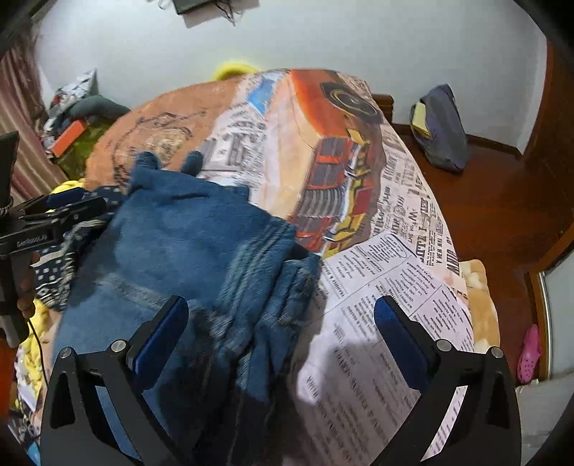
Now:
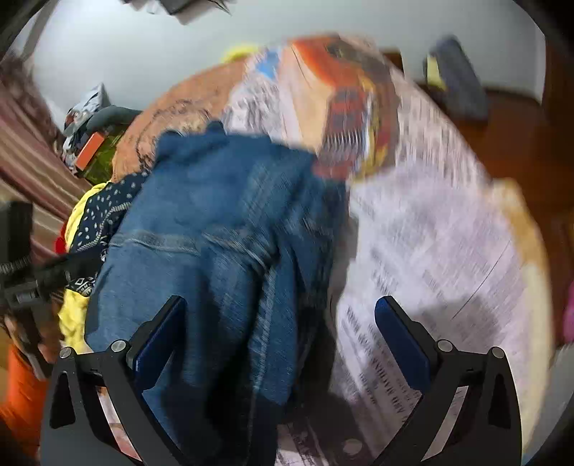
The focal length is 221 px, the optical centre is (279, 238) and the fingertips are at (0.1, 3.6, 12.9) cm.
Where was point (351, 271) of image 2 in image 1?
[314, 345]
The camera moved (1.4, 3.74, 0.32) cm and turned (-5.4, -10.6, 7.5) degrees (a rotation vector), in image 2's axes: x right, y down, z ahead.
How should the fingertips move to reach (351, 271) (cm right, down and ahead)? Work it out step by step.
In image 1: (314, 345)
Lens distortion: too large to triangulate
Depth: about 14.8 cm
Right of the camera: about 5.0 cm
Down from the camera: about 2.3 cm
From the fingertips = (right, down, depth) - fingertips = (5.0, 2.3, 14.8) - (0.1, 3.6, 12.9) = (4.9, -1.3, 1.9) cm
Is that point where the fingertips would close? no
